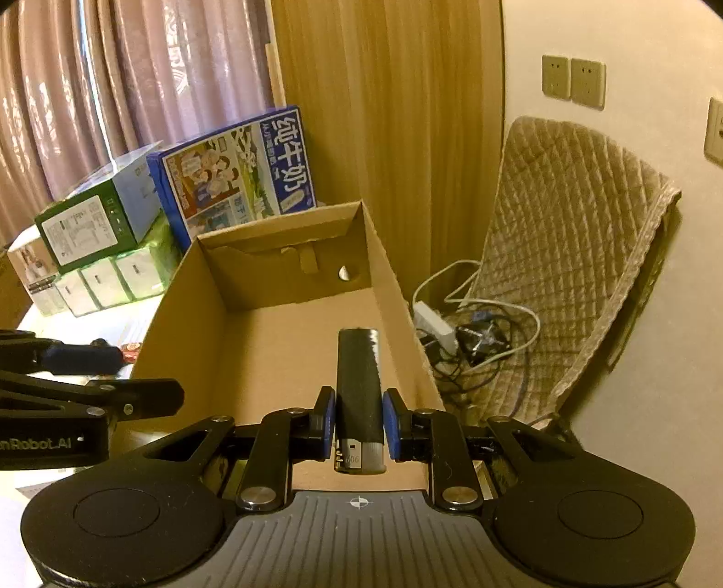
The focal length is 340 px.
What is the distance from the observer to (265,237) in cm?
40.1

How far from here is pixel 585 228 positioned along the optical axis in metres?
0.488

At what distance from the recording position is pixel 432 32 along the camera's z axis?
22.30 inches

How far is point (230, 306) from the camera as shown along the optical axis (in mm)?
454

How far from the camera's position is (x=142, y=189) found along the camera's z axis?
1.658ft

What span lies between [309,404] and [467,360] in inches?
20.27

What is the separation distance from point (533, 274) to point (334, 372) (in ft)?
1.626

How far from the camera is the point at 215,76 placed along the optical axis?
1.158 metres

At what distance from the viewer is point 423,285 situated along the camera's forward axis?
92.5 centimetres

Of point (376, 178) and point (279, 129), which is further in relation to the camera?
point (376, 178)

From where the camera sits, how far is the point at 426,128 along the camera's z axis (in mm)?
704

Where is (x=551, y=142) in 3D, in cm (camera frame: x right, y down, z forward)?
(35.6, -29.1, 53.2)

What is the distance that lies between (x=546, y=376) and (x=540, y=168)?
0.417m

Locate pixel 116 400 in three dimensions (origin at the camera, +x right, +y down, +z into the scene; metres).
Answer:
(-0.095, 0.040, 0.104)

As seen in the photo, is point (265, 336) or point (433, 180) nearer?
point (265, 336)

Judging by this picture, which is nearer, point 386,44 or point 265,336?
point 265,336

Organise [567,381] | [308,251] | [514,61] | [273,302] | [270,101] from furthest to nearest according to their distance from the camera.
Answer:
1. [270,101]
2. [514,61]
3. [567,381]
4. [273,302]
5. [308,251]

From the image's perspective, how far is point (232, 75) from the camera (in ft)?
3.849

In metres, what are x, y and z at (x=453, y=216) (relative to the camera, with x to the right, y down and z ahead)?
(0.239, -0.204, 0.859)

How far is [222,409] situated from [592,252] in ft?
1.932

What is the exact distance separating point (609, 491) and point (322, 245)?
0.399 meters

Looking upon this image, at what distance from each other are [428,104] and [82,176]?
155.9cm

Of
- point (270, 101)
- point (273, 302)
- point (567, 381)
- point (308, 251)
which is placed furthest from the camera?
point (270, 101)
